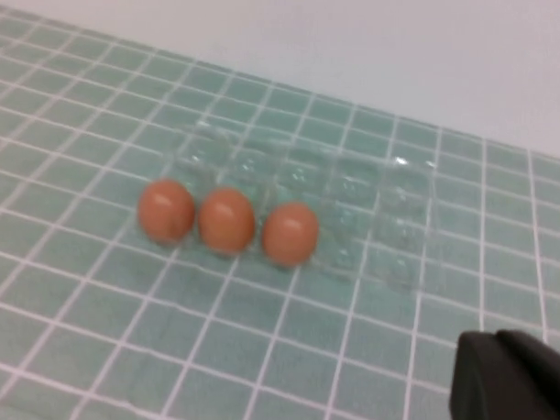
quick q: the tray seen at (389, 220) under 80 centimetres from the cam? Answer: Yep.
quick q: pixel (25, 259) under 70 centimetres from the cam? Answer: Yep.
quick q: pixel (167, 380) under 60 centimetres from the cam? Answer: Yep.
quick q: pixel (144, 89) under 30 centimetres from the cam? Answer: Nope.
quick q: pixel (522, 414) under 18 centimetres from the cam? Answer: Yep.
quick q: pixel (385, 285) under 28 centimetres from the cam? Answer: Nope.
